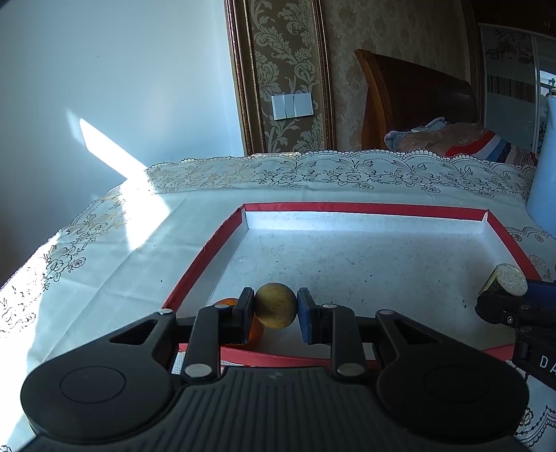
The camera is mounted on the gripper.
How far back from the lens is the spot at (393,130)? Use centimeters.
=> About 103.7 centimeters.
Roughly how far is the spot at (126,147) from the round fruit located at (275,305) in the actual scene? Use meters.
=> About 0.801 meters.
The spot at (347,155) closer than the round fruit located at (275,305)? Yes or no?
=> No.
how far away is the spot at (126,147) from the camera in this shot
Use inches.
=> About 27.8 inches.
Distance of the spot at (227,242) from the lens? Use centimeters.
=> About 27.7 centimeters.
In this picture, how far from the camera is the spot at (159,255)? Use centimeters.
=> About 29.9 centimeters.
